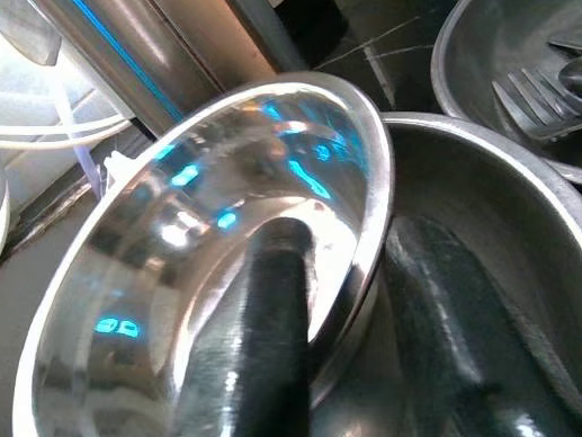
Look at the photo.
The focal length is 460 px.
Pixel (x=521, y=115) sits 151 millimetres from the camera.
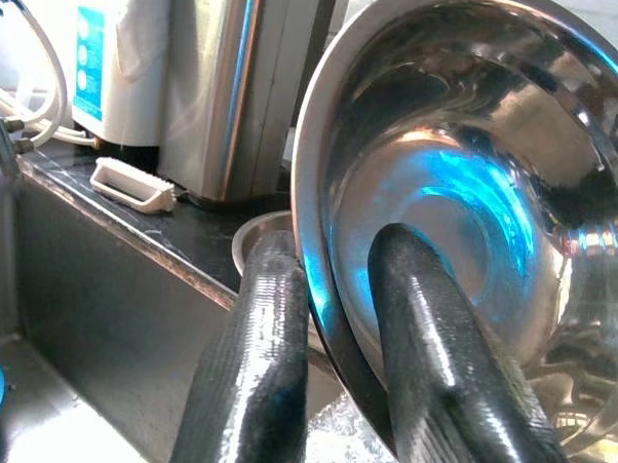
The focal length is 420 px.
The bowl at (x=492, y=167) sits 159 millimetres from the camera.
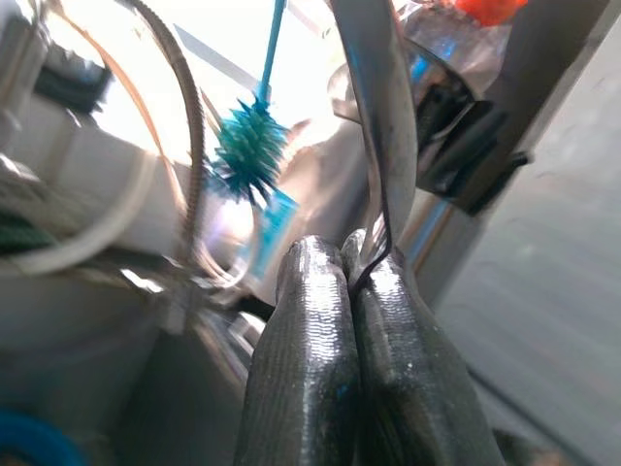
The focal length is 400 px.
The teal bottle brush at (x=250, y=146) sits 299 millimetres from the camera.
